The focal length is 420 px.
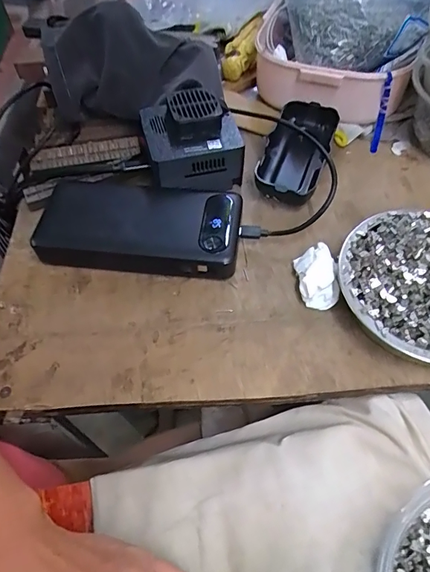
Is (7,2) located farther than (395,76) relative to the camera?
Yes

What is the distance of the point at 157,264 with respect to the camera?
31.3cm

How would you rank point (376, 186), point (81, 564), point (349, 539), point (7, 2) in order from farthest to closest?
point (7, 2)
point (376, 186)
point (349, 539)
point (81, 564)

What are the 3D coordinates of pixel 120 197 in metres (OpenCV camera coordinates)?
(-0.075, -0.070, 0.337)

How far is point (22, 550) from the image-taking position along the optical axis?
208 mm

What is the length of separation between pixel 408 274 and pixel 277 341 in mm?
98

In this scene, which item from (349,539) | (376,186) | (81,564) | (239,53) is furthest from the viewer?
(239,53)

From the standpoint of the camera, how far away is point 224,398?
0.272m

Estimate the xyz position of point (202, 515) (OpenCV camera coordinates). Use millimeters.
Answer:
(-7, 141, 258)

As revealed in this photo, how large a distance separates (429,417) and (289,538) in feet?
0.424

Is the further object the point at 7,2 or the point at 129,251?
the point at 7,2

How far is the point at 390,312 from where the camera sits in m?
0.271

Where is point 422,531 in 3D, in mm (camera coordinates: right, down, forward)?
(112, 132, 227)

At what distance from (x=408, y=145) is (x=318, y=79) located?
0.342ft

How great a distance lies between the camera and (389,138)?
0.394 meters

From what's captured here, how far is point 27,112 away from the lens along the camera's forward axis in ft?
1.674

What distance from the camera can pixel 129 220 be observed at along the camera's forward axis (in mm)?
321

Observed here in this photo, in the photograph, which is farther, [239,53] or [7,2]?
[7,2]

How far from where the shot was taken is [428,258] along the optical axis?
0.937ft

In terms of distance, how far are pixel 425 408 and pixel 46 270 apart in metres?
0.299

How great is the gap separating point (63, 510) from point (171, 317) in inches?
5.57

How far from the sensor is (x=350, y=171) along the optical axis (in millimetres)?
377

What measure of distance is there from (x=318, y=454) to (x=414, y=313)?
112 mm
